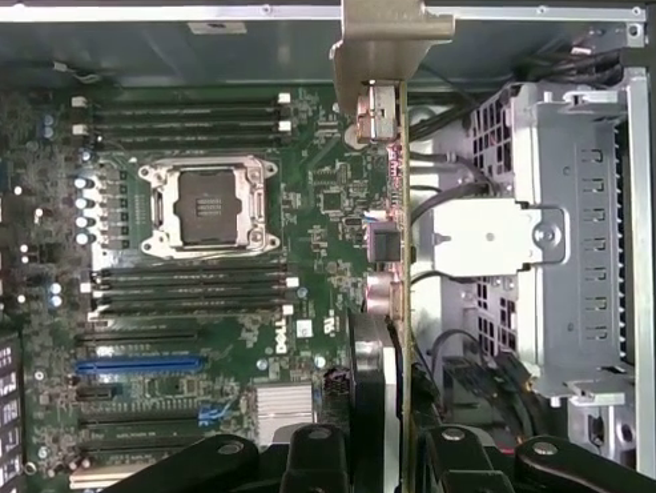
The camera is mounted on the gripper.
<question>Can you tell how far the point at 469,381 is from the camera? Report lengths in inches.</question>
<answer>12.8 in</answer>
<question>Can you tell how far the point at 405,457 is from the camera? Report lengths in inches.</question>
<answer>5.0 in</answer>
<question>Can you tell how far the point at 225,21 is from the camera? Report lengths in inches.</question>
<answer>11.0 in</answer>
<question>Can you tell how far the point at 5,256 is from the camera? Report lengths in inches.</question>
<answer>15.3 in</answer>
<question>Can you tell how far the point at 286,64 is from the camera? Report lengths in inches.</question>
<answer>13.9 in</answer>
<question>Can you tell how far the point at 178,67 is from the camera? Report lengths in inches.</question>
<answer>14.0 in</answer>
